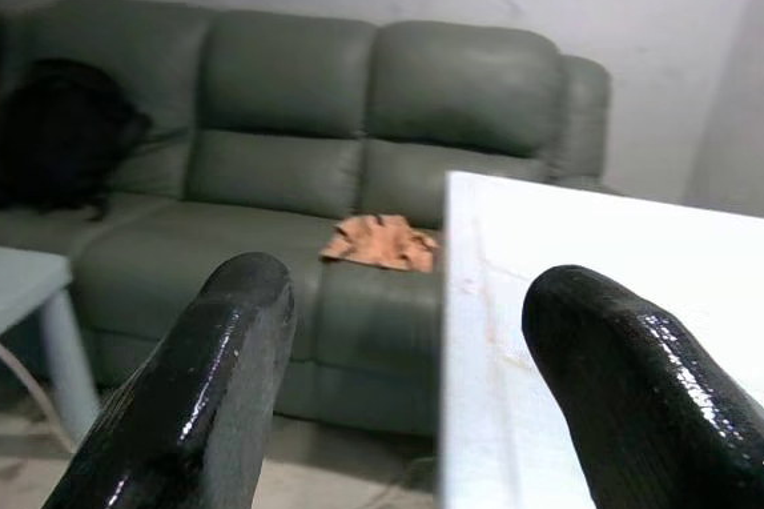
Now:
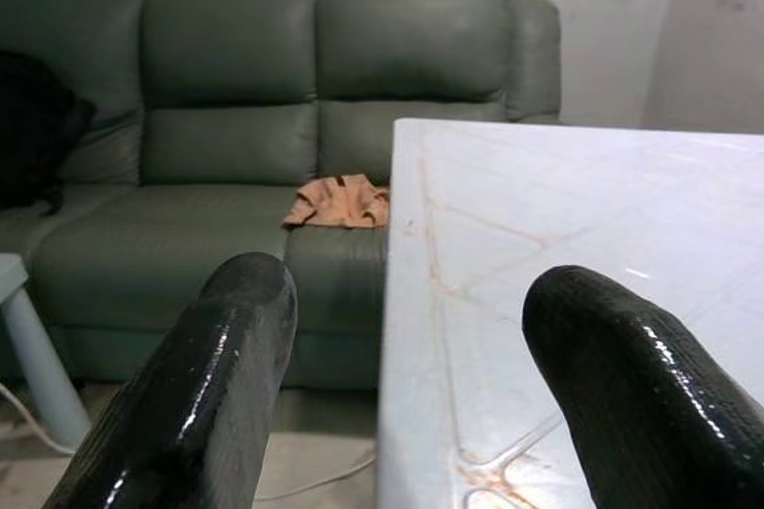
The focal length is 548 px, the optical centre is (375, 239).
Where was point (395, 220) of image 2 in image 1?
[452, 276]
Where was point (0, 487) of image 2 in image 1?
[12, 483]
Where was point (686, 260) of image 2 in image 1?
[743, 352]
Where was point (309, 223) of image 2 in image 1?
[346, 258]
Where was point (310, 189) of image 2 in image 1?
[349, 225]
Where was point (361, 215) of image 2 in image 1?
[397, 256]
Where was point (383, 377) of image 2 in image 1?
[446, 440]
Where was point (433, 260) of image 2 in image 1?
[490, 323]
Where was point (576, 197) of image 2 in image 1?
[630, 272]
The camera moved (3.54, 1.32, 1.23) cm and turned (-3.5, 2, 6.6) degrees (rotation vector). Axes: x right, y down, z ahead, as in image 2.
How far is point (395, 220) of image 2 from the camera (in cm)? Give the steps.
Same point in image 1: (452, 276)
Lens distortion: small
Corrected for the turn = (452, 276) rotated by (3.5, -2, -6.6) degrees = (434, 235)
Disparity in x = 434 - 395 = 39 px
Pixels from centre = 434 - 375 = 59 px
Depth = (focal length * move right - pixels from centre * move ahead) / disparity = (548 * 3.54 - 59 * 1.23) / 39 = (1939.92 - 72.57) / 39 = 1867.35 / 39 = 47.9 cm
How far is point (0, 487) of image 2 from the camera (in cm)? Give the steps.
Same point in image 1: (12, 483)
Lens distortion: small
Corrected for the turn = (12, 483) rotated by (3.5, -2, -6.6) degrees = (23, 490)
Disparity in x = 23 - 0 = 23 px
Pixels from centre = 23 - 375 = -352 px
Depth = (focal length * move right - pixels from centre * move ahead) / disparity = (548 * 3.54 - (-352) * 1.23) / 23 = (1939.92 - (-432.96)) / 23 = 2372.88 / 23 = 103.2 cm
